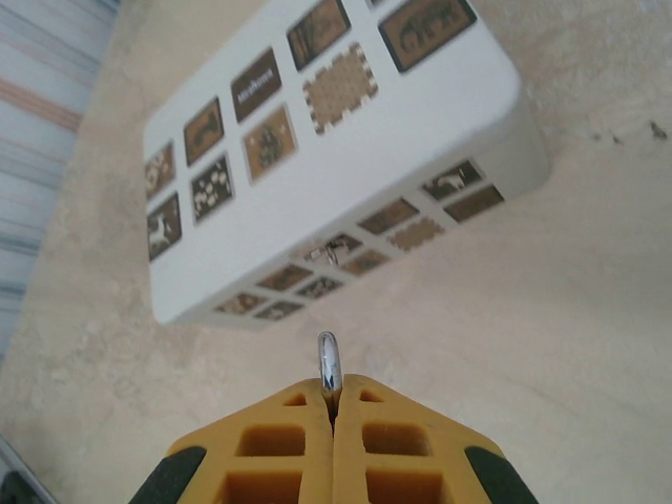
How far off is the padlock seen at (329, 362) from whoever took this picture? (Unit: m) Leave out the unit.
0.088
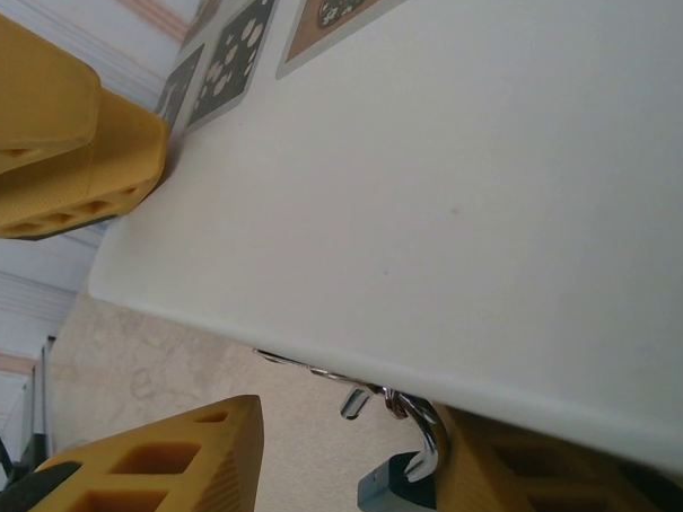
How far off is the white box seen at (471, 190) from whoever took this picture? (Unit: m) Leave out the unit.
0.038
